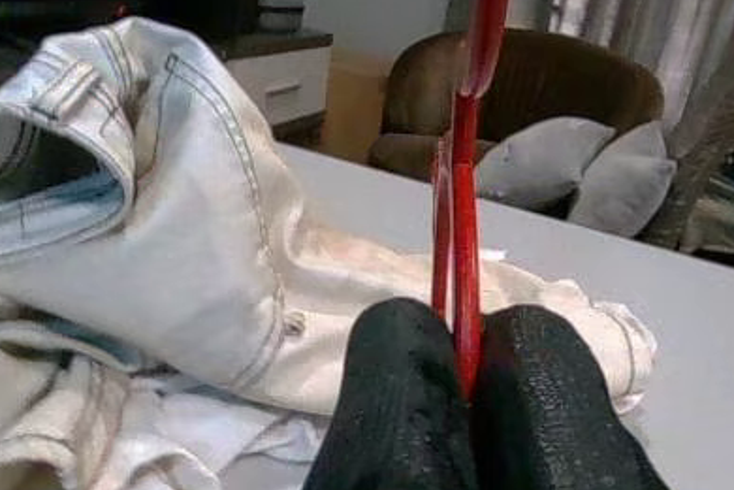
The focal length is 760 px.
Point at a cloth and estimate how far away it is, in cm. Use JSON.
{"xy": [117, 193], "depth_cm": 31.1}
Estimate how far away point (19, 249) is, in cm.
31.0
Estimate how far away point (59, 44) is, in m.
0.31
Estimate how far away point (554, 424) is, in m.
0.07
